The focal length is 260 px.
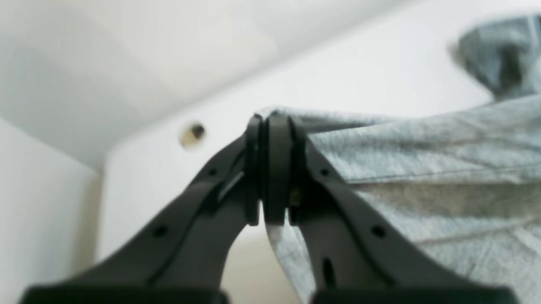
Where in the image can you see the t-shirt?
(437, 173)

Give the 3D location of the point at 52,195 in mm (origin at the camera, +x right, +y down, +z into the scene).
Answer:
(-471, 93, 552)

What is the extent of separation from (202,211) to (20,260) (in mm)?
607

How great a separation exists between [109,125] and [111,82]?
0.409 ft

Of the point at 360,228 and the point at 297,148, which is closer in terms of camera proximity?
the point at 360,228

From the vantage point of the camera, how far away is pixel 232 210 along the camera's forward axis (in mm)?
90

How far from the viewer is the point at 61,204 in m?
0.563

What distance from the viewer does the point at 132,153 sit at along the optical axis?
0.605m

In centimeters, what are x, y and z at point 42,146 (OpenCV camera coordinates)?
(-50.7, -1.2, 56.6)

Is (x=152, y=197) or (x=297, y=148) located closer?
(x=297, y=148)

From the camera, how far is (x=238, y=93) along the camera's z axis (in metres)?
0.577

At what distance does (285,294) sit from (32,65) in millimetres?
598

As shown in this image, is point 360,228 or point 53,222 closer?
point 360,228

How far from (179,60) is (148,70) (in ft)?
0.226

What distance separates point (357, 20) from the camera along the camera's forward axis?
0.549 m

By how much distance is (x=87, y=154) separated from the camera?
0.640 meters

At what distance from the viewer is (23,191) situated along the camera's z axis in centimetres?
50.3

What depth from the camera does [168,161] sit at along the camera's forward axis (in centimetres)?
54.5
